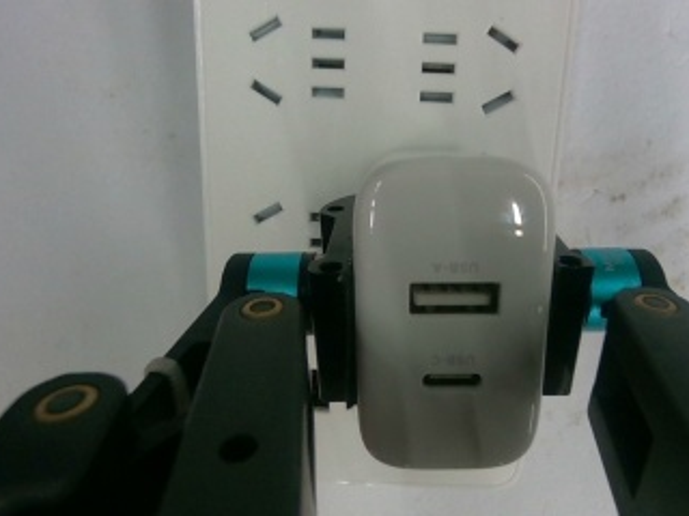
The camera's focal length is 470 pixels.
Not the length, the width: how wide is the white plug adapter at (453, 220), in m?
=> 0.028 m
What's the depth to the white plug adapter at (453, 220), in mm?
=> 65 mm
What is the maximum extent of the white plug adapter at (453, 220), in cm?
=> 4.9 cm
